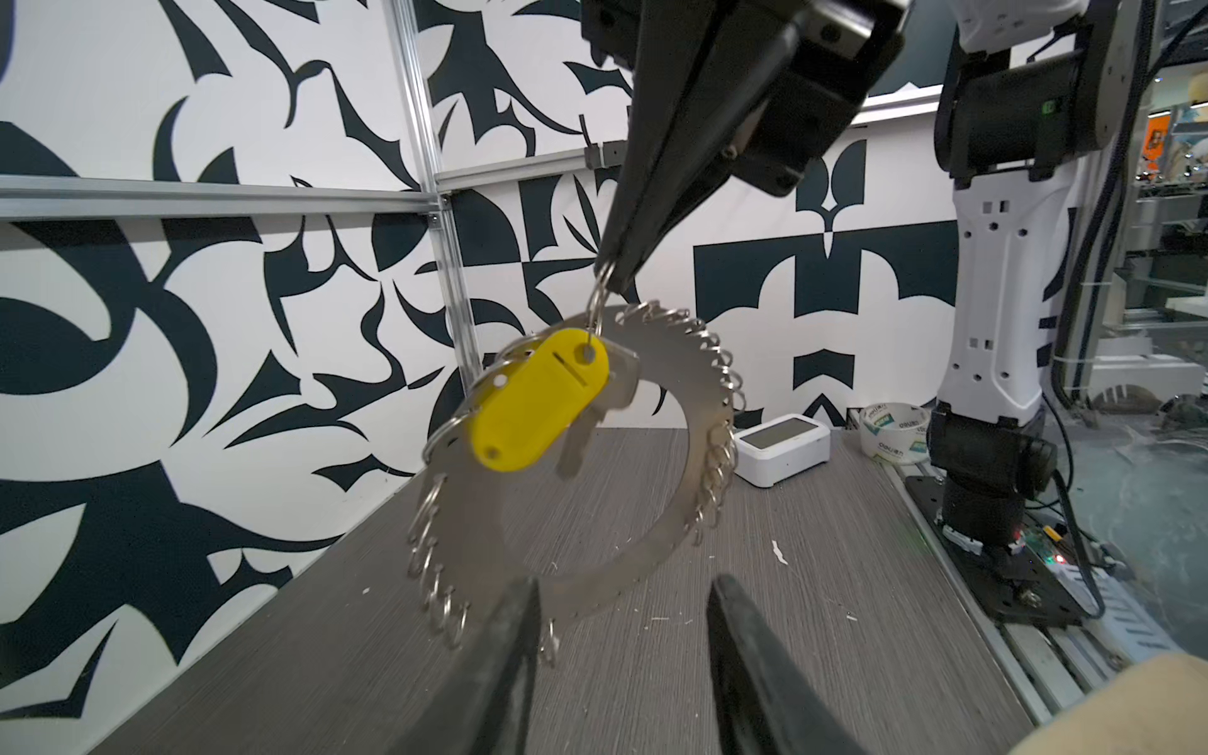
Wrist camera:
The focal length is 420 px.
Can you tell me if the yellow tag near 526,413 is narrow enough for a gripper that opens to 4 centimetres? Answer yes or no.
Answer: yes
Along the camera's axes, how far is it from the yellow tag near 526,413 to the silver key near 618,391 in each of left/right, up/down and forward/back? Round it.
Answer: right by 3 centimetres, then up by 1 centimetre, then forward by 1 centimetre
